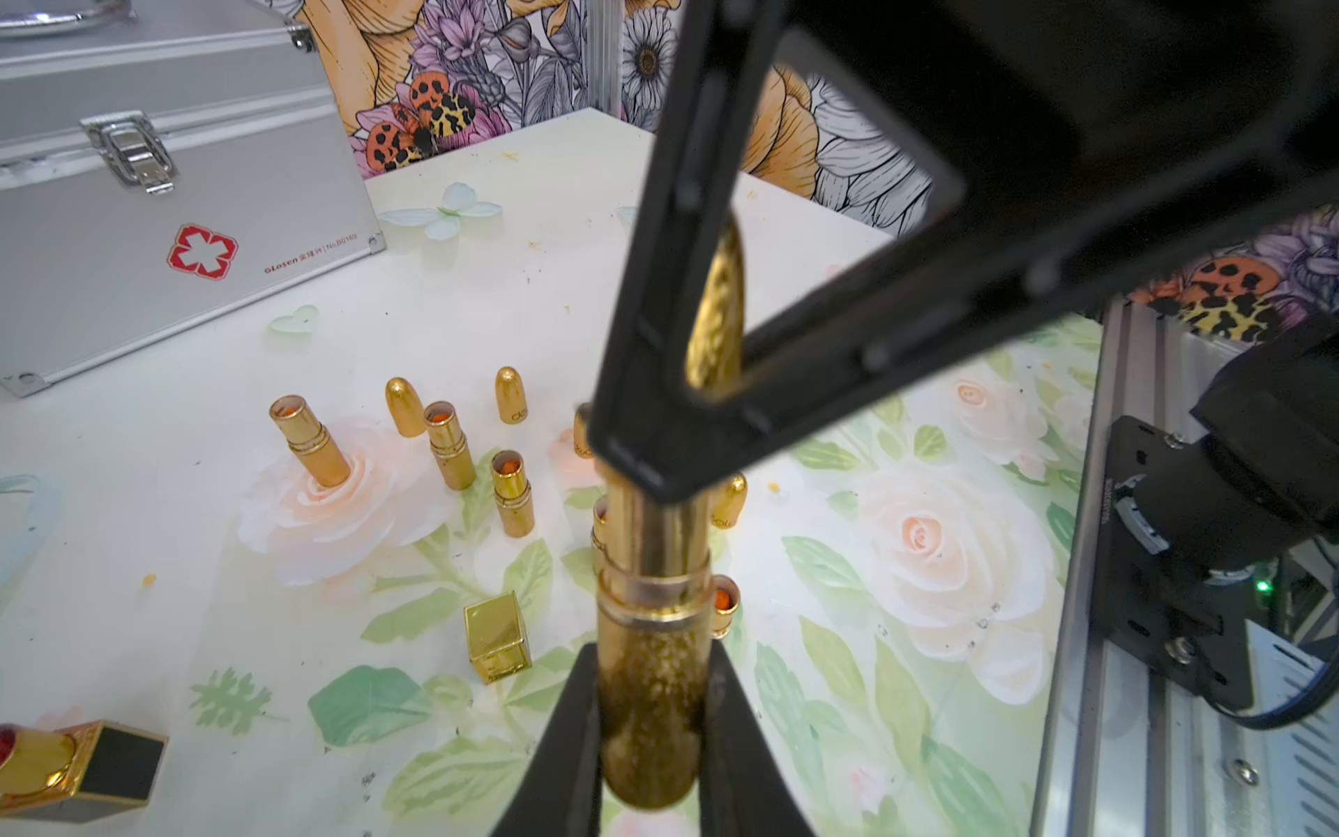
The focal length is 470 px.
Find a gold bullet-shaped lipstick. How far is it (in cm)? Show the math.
Pixel: (304, 431)
Opposite edges: (278, 400), (342, 483)
Apparent size = sqrt((342 - 278)^2 + (483 - 400)^2) = 105 px
Actual size ≈ 6.0 cm
Distance = focal length * actual size / apparent size = 470 * 6.0 / 105 = 26.9 cm
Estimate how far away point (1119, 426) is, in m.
0.38
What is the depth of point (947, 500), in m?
0.33
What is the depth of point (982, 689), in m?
0.25
